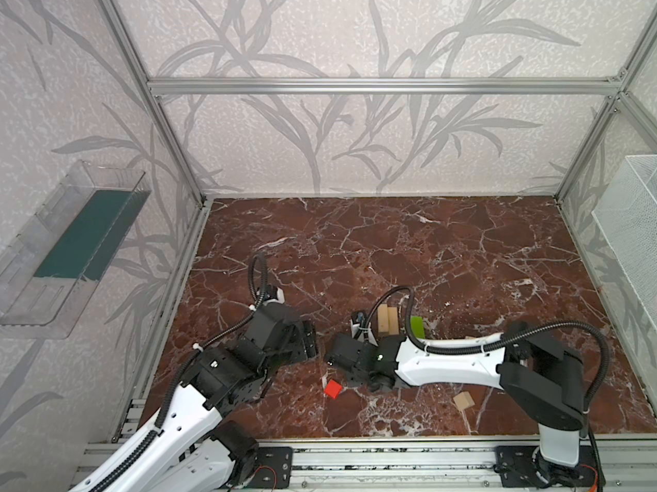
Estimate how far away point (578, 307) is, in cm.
99.0
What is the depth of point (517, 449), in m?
0.77
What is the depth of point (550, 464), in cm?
64.8
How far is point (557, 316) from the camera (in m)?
0.97
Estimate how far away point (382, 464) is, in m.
0.77
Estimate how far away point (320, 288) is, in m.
1.03
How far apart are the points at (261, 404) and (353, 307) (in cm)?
30.6
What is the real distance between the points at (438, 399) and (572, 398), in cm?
41.6
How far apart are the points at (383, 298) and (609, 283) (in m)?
0.70
